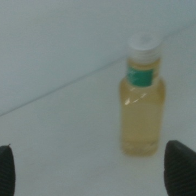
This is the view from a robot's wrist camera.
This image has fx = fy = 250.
How far must I push the gripper forward so the fingertips line up with the yellow-liquid bottle near 141,101?

about 20.1 centimeters

does the tool need to go right to center on the yellow-liquid bottle near 141,101
(yes/no)

yes

